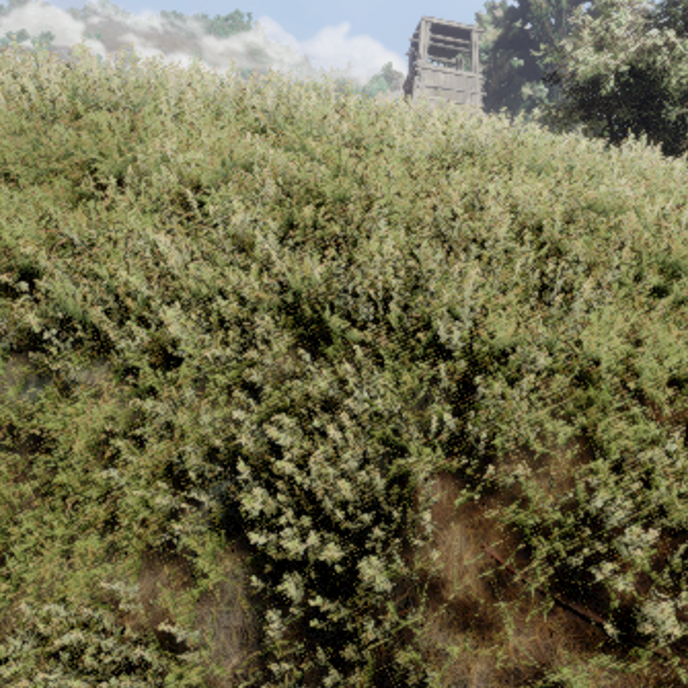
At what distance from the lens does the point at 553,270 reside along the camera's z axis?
209 cm

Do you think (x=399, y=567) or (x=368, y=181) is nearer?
(x=399, y=567)

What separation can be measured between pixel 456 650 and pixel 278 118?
2.26 metres

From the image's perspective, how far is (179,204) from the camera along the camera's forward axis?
8.46 ft

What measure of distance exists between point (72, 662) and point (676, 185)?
2.78 meters

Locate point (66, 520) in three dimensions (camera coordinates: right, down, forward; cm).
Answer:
(-74, 49, 198)

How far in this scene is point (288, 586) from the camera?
65.1 inches

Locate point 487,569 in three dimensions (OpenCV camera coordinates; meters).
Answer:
(0.39, 0.61, 1.72)

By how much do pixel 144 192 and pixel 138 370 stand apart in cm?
83

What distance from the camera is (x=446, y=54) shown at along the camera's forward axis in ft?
112

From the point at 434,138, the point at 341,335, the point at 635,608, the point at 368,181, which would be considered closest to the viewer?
the point at 635,608

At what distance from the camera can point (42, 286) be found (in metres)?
2.35

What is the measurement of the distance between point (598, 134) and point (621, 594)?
13.6 metres

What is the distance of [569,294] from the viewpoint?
6.63 feet

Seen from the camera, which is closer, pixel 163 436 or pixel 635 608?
pixel 635 608

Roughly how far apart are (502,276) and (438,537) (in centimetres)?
85

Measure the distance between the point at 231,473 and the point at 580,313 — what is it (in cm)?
113

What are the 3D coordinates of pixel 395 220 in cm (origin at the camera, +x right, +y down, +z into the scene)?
(20, -44, 236)

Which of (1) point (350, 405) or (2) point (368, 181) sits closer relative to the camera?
(1) point (350, 405)

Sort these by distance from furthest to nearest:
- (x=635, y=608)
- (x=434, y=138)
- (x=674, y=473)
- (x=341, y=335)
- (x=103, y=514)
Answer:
(x=434, y=138) → (x=341, y=335) → (x=103, y=514) → (x=674, y=473) → (x=635, y=608)

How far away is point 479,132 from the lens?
2.92 metres

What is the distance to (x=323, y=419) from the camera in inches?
72.6

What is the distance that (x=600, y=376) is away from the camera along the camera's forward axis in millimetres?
1929
